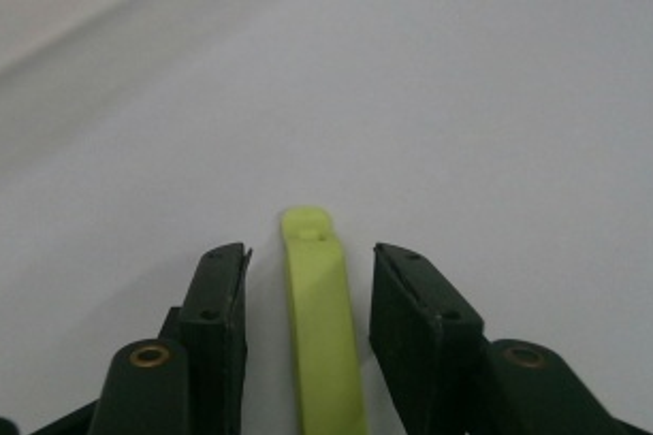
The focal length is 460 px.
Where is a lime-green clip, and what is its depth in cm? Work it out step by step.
Location: (329, 389)
Opposite edges: (295, 355), (355, 349)
Span in pixels = √((355 - 295)² + (355 - 349)²) = 60 px
Actual span ≈ 1.3 cm
Distance = focal length · actual span / span in pixels = 460 · 1.3 / 60 = 10.0 cm
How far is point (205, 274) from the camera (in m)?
0.085
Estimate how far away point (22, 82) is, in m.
0.137
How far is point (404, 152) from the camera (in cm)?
13.5
